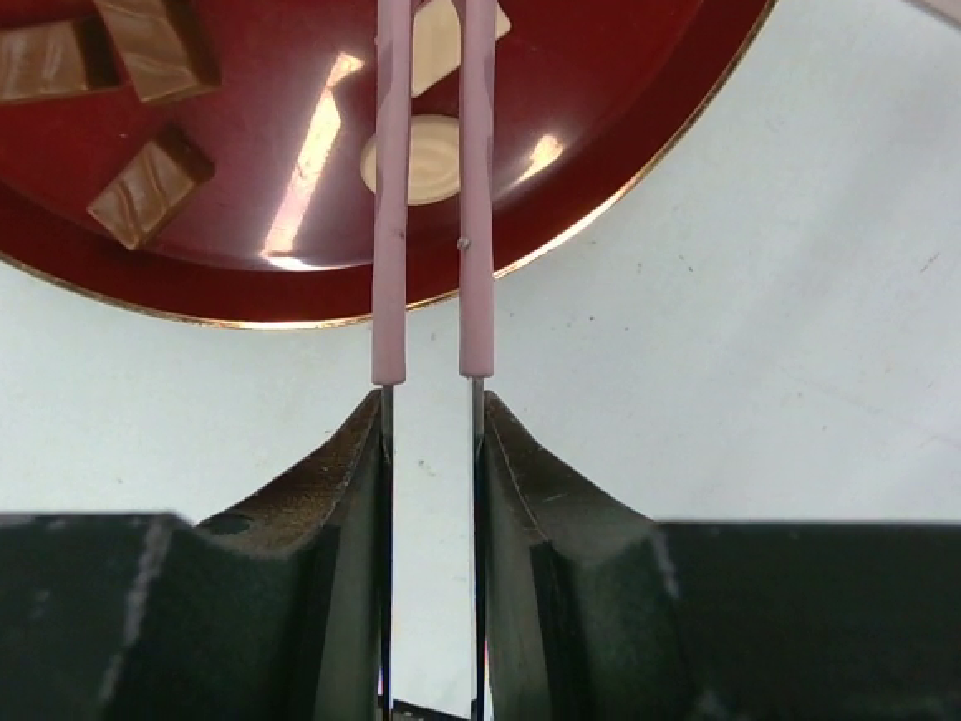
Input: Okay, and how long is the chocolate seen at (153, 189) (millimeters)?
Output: 37 millimeters.
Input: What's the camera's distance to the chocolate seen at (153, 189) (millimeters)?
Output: 194 millimeters.
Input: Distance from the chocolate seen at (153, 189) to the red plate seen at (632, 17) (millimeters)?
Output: 153 millimeters.
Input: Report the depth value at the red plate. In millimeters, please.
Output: 193 millimeters.
